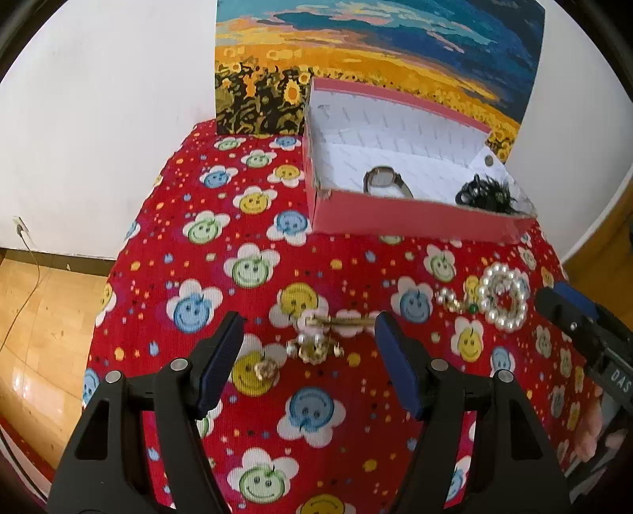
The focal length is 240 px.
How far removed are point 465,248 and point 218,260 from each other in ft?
0.773

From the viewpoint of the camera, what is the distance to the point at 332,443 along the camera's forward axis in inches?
4.43

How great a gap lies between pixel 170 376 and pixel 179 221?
6.59 inches

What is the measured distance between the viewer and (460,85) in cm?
24.0

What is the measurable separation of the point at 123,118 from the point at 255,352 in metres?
0.455

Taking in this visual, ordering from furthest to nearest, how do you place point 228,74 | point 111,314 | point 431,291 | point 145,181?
point 145,181, point 228,74, point 431,291, point 111,314

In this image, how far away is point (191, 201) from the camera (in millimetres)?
215

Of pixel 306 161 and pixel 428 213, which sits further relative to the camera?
pixel 306 161

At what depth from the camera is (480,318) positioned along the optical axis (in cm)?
17.1

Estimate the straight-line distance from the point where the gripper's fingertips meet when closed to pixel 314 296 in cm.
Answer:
4.1

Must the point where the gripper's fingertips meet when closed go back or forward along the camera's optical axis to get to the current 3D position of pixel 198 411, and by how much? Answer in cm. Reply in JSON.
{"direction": "back", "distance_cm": 7.2}

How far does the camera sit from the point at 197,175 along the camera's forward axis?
23.9 cm

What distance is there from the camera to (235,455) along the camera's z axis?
4.00 inches

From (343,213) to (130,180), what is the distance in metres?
0.482

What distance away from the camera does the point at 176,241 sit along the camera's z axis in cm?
18.4

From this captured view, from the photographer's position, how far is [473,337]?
159 mm

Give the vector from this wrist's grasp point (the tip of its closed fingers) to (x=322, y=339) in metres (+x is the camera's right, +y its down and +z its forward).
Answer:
(0.009, 0.019, 0.016)

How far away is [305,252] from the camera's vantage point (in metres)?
0.193

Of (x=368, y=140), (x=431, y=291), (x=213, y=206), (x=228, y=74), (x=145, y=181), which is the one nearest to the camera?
(x=431, y=291)

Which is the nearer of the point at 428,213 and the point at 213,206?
the point at 428,213

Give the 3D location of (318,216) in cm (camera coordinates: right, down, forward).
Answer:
(0.7, -2.9, 18.7)

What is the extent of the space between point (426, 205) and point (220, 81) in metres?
0.287

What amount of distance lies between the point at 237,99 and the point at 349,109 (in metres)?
0.147

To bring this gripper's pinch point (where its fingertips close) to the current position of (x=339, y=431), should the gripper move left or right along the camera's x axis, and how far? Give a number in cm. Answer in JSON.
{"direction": "right", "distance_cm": 1.8}

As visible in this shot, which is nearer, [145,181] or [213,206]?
[213,206]

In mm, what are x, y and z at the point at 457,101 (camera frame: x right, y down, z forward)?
(220, -225, 259)

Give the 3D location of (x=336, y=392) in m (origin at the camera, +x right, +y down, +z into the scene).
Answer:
(0.017, 0.086, 0.133)
